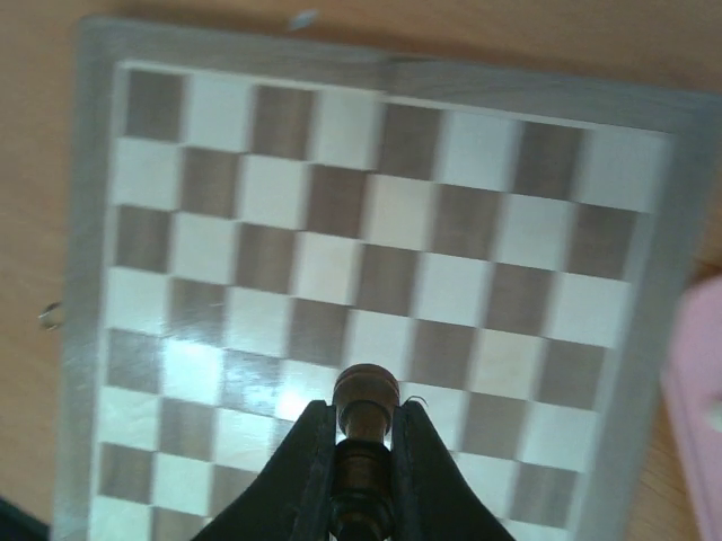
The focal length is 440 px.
(1) Could you estimate how far the bare board near (169,169) is from the camera? (Unit: inches) No need to be exact. Reply in plain English.
Solution: Around 8 inches.
(2) How far is the spot at pixel (463,259) from the bare board near (169,169)? (Unit: inches) No need to be exact. Reply in plain English.
Solution: Roughly 6 inches.
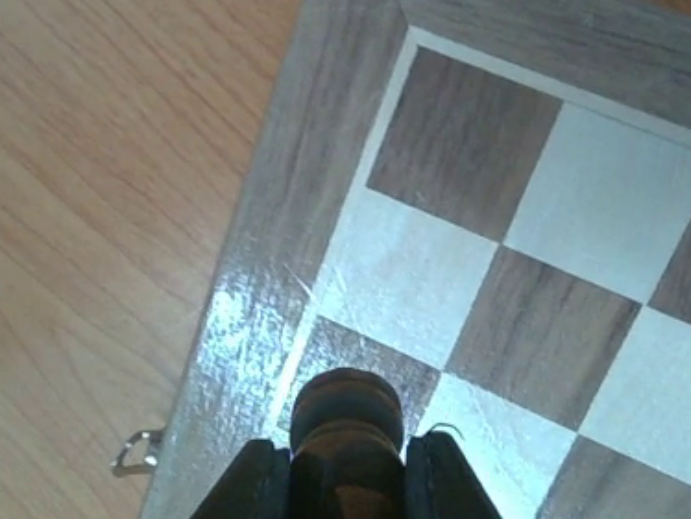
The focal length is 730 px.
(3) Could you estimate how far the small metal latch near (135,455) is from the camera? (Unit: inches) No need to be exact. Reply in plain English.
Solution: Around 8 inches.
(4) How far is the spot at pixel (647,215) from the small metal latch near (135,455)? (Unit: inches) No need to be exact. Reply in plain English.
Solution: Roughly 6 inches.
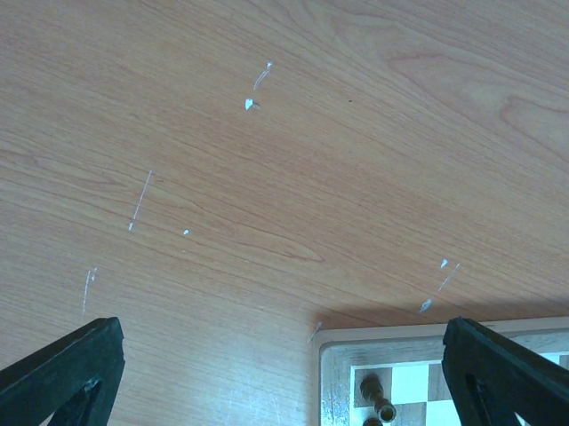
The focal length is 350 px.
(5) Could you estimate how far the spot at pixel (319,151) is from the camera? (Unit: inches) No need to be exact. Reply in plain English.
Solution: Around 11 inches.
(6) How far is the spot at pixel (432,354) from the checkered brown wooden board near (338,382)? (Unit: inches) No need to be exact. Reply in plain English.
Solution: Roughly 3 inches.
